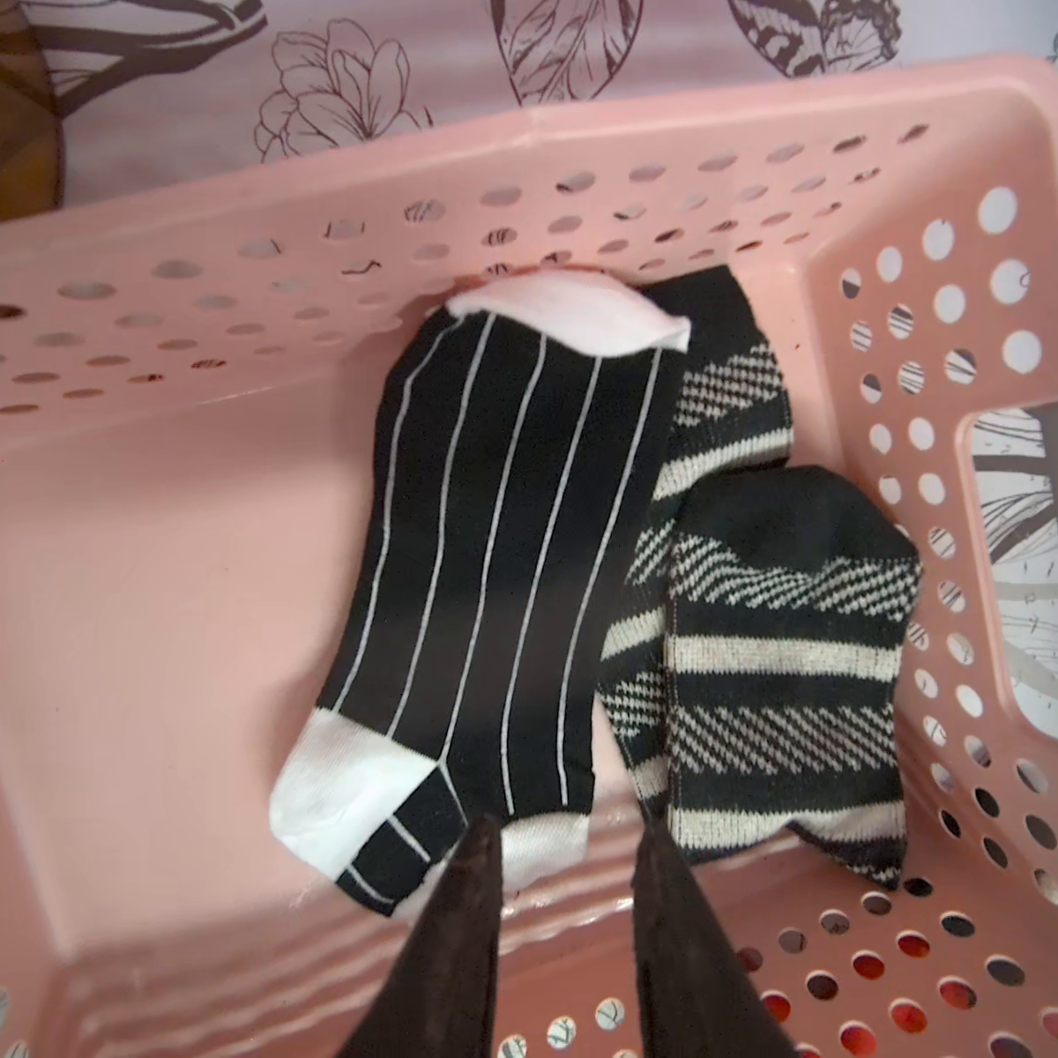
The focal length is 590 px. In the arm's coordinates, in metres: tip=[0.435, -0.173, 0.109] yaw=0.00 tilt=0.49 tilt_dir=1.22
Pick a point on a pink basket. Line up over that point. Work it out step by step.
Pink basket: pixel (120, 548)
Going straight down, the gripper lands at: (524, 703)
Offset right in the picture ≈ -0.110 m
Offset up in the picture ≈ 0.042 m
Picture right, in the arm's axes = (cos(yaw), sin(yaw)) = (cos(0.00), sin(0.00)) = (1.000, 0.000)
Picture up, in the arm's axes = (-sin(yaw), cos(yaw)) = (0.000, 1.000)
Move = offset right × picture right + offset up × picture up = -0.110 × (1.000, 0.000) + 0.042 × (0.000, 1.000) = (-0.110, 0.042) m
Target = tip + move = (0.435, -0.173) + (-0.110, 0.042) = (0.325, -0.131) m
Distance to move = √((-0.110)² + 0.042²) = 0.118 m
Lined up before the move (within 0.02 m)? 0.118 ≥ 0.02, so no
